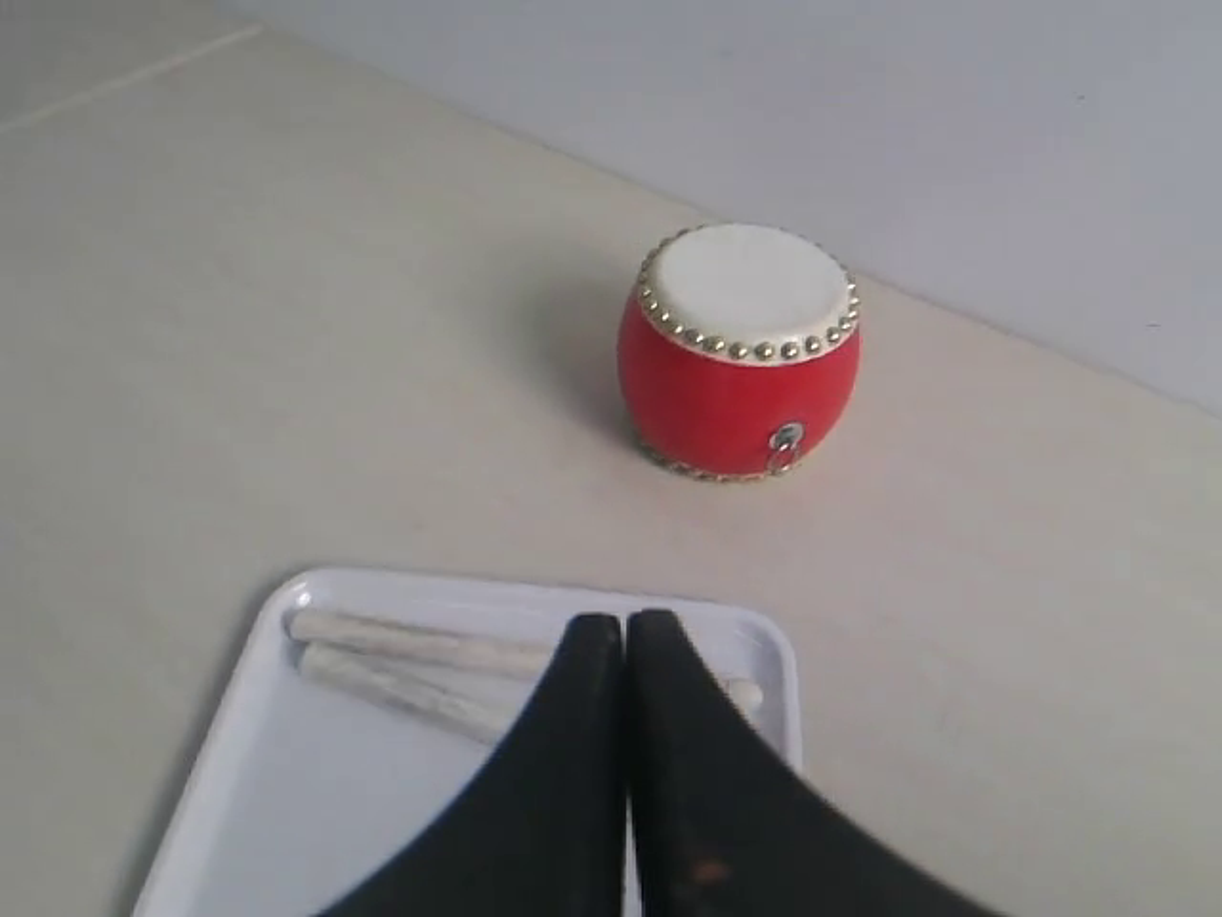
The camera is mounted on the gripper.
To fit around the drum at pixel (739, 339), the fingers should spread 0.129 metres.
